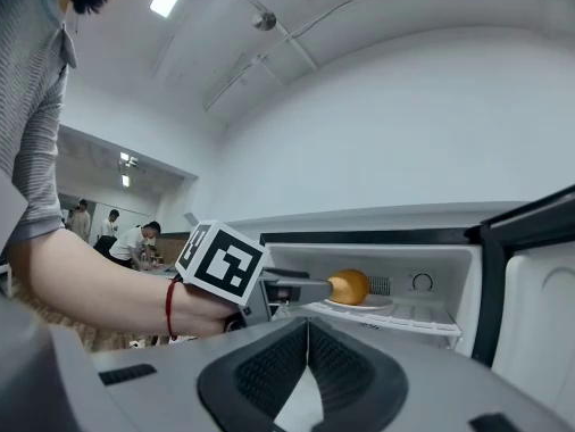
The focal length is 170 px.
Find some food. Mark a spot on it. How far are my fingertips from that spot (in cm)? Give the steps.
Where the fingertips would meet: at (292, 316), depth ≈ 10.7 cm
Food: at (350, 285), depth ≈ 29.6 cm
Ahead = object depth - fingertip depth = 29.6 - 10.7 = 18.9 cm
Right of the fingertips ≈ 9.2 cm
Down from the fingertips ≈ 3.8 cm
Distance = √(ahead² + right² + down²) = √(18.9² + 9.2² + 3.8²) = 21.4 cm
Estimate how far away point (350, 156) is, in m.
1.100
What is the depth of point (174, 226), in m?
2.947
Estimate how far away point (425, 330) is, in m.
0.201
